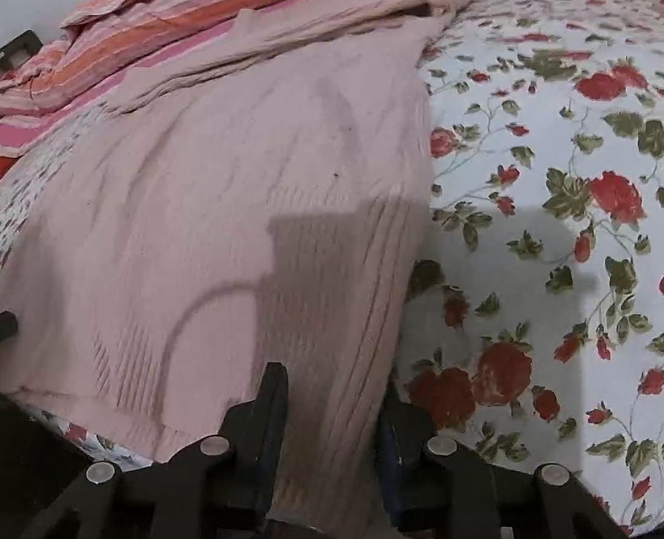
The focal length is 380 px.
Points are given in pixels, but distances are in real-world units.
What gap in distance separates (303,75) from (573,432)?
8.64 inches

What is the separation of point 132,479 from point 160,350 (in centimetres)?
8.0

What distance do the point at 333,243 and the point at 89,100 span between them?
72.1 cm

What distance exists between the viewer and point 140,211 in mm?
184

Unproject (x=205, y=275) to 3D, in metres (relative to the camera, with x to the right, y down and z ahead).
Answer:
(-0.049, 0.002, 0.140)

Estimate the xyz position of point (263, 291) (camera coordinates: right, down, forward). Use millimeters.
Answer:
(-23, 7, 126)

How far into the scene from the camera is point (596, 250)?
0.099 m

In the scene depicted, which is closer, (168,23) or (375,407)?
(375,407)

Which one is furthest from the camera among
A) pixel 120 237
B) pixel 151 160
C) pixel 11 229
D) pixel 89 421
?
pixel 11 229

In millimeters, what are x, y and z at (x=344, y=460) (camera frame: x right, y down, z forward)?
(3, 49, 88)

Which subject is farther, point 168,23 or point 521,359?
point 168,23

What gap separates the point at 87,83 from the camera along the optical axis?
61.3 cm

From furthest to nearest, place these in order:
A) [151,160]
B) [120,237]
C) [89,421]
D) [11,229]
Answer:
1. [11,229]
2. [151,160]
3. [120,237]
4. [89,421]

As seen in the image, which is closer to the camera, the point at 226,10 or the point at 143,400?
the point at 143,400

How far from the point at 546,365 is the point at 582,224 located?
47 millimetres

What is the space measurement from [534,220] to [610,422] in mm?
69

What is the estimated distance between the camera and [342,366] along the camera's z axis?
101 mm

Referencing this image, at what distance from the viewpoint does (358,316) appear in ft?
0.350

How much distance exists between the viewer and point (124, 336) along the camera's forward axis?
0.148 m

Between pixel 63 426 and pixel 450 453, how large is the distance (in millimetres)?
195

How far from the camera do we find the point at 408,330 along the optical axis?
12.0 centimetres

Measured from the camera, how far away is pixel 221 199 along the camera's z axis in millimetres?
156

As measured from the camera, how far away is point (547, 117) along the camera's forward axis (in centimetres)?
12.2
